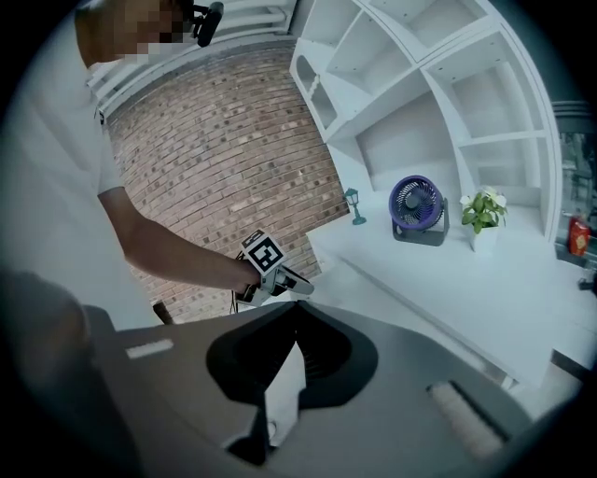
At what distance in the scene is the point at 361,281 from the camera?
49.9 cm

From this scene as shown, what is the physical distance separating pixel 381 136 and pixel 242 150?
0.914 m

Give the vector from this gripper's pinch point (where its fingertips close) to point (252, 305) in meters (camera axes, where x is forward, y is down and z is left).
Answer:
(0.173, 0.100, 0.094)

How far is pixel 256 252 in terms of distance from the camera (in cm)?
25.7

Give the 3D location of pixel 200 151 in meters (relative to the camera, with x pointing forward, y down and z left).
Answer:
(0.760, -0.568, 0.672)

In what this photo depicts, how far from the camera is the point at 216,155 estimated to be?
79.7 centimetres

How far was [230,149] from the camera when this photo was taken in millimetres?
813

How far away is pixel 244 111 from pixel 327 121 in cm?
59.0

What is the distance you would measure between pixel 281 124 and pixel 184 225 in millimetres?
988

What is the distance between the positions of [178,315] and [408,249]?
5.297 ft

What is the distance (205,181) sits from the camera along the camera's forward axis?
2.666ft

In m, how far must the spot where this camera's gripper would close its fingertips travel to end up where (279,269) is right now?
0.185

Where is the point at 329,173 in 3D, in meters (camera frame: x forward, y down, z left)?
(1.004, -0.470, -0.233)

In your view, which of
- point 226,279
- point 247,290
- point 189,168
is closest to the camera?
point 226,279

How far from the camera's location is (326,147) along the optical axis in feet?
3.152

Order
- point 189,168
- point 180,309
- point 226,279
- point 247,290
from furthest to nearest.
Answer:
point 180,309, point 189,168, point 247,290, point 226,279

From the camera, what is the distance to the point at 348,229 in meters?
0.697

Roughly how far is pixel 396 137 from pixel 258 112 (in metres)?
0.923

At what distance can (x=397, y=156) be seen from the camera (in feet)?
2.236

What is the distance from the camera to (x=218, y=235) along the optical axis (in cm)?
89.9

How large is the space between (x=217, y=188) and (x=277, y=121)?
2.069 ft

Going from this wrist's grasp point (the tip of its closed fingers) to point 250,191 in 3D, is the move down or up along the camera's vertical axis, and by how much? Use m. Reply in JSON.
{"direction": "up", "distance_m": 0.345}

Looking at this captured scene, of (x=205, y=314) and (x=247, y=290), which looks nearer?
(x=247, y=290)

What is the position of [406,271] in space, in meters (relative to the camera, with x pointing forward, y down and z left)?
(0.287, 0.087, -0.258)

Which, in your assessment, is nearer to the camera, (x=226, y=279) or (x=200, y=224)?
(x=226, y=279)

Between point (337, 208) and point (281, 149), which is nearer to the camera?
point (281, 149)

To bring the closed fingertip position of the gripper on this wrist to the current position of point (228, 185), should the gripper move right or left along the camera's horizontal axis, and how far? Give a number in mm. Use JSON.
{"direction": "left", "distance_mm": 467}
